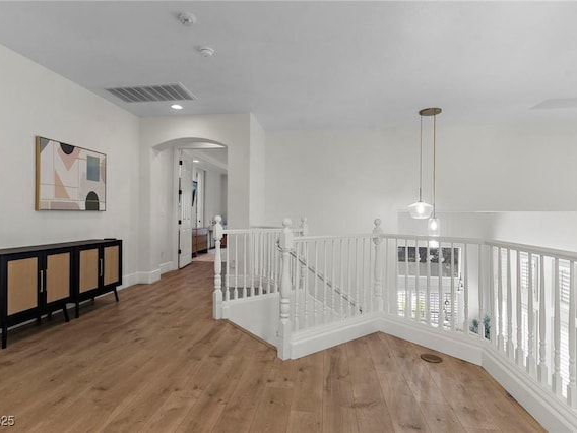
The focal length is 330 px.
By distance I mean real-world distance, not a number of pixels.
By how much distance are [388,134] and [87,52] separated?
191 inches

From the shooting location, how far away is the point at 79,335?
3.08 m

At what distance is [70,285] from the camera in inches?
136

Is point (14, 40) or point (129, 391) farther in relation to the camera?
point (14, 40)

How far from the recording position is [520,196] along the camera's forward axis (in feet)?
18.9

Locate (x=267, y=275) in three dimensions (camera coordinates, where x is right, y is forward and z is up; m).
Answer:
(-0.27, 4.28, -0.78)

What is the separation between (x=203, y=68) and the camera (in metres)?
3.60

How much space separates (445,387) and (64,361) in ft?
9.43

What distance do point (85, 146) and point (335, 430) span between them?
4.29 m

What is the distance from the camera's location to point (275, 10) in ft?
8.48

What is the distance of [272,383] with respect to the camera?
2.30 m

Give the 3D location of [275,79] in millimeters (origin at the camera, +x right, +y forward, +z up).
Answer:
(-153, 3908, 1632)

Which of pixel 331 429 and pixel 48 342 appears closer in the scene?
pixel 331 429

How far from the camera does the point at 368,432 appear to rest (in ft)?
5.97

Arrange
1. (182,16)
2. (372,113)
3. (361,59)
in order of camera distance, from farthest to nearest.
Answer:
(372,113)
(361,59)
(182,16)

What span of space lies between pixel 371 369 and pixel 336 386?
0.42 m

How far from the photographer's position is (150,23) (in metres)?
2.77

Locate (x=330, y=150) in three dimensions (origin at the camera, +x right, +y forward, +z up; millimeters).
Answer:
(805, 6294, 1257)

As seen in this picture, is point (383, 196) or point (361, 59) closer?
point (361, 59)

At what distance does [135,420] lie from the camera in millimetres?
1847

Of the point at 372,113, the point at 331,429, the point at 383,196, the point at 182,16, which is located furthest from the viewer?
the point at 383,196

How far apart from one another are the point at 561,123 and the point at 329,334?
566 centimetres

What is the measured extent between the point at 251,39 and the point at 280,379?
2890 mm
